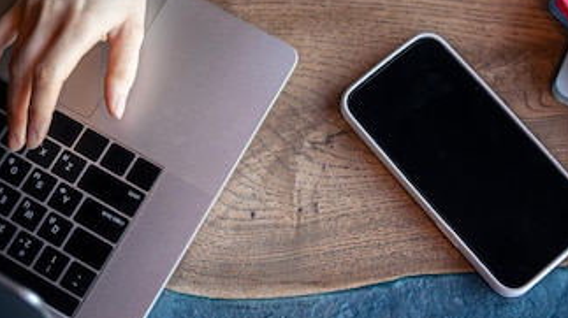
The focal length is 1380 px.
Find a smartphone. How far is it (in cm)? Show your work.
Pixel: (472, 164)
Edges: (380, 62), (560, 259)
Apparent size = √((560 − 380)² + (259 − 62)²) = 267 px
Actual size ≈ 14.9 cm
Depth = focal length × actual size ÷ apparent size = 1380 × 14.9 ÷ 267 = 77.0 cm
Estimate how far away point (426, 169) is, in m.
0.77
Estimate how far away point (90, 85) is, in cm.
78.9
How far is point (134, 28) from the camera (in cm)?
78.7
